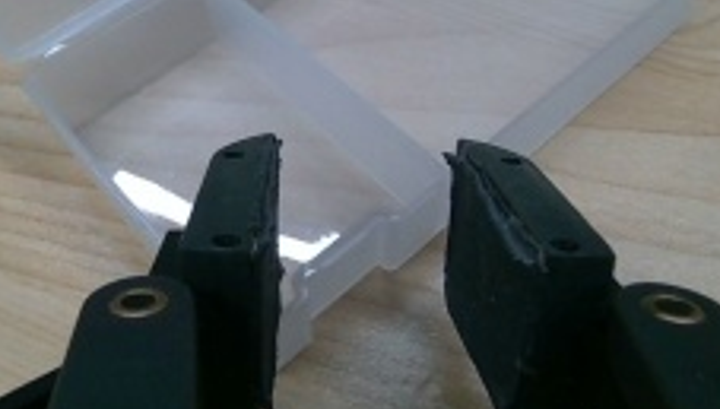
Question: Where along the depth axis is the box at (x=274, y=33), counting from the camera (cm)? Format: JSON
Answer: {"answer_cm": 13.0}

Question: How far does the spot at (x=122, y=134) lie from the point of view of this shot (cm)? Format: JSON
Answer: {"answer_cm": 14.0}

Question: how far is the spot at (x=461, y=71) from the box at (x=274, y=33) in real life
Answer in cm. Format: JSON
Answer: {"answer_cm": 4.2}

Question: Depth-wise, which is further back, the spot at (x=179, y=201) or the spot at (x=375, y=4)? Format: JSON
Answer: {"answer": "spot at (x=375, y=4)"}

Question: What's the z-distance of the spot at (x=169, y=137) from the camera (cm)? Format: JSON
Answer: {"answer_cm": 13.9}

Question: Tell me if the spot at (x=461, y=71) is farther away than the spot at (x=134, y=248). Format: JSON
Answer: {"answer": true}

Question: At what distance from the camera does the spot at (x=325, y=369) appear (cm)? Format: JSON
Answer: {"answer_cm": 11.6}

